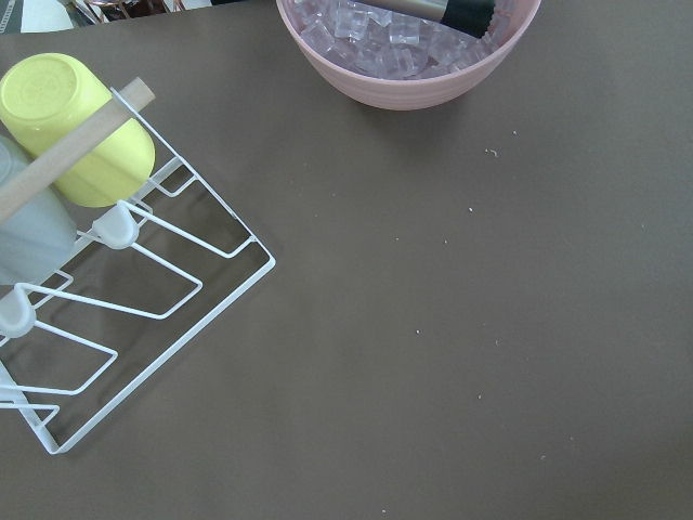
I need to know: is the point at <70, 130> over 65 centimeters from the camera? No.
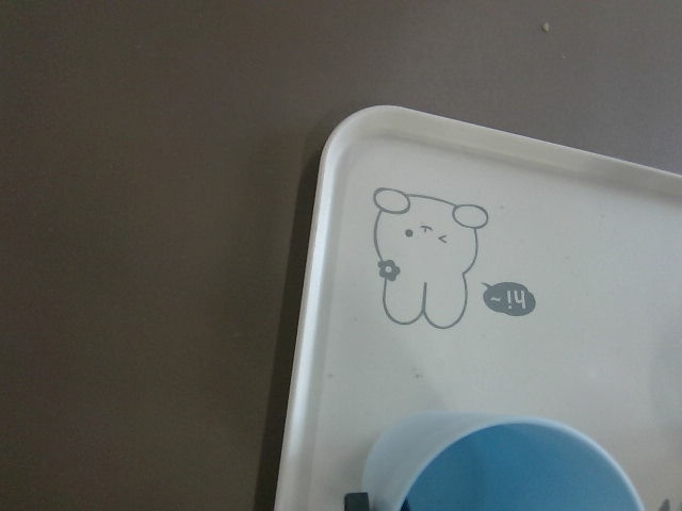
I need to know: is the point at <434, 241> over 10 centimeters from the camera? Yes.
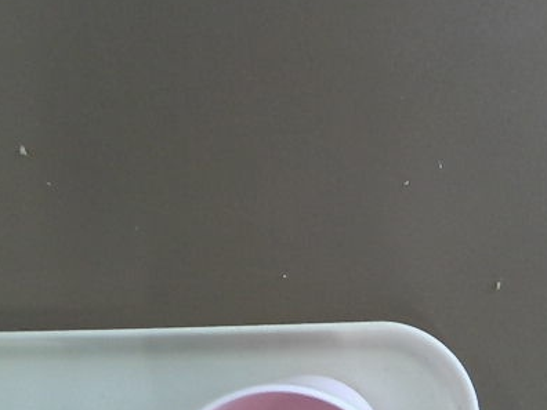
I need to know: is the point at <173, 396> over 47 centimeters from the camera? No.
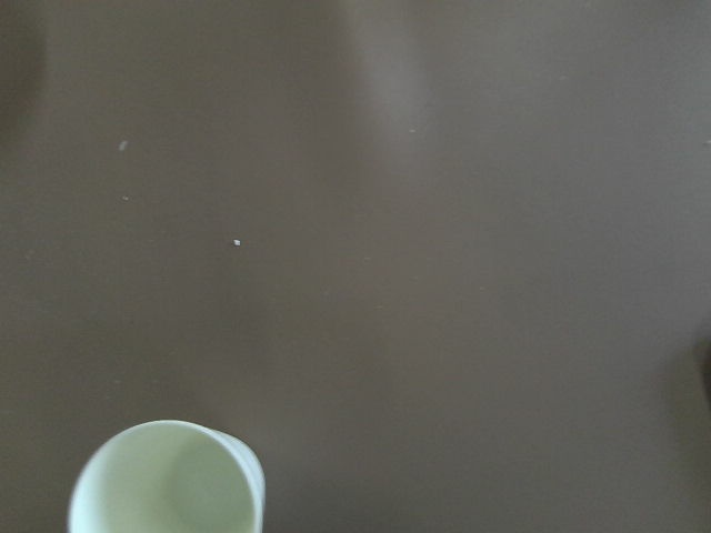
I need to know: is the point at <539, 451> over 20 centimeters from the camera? Yes.
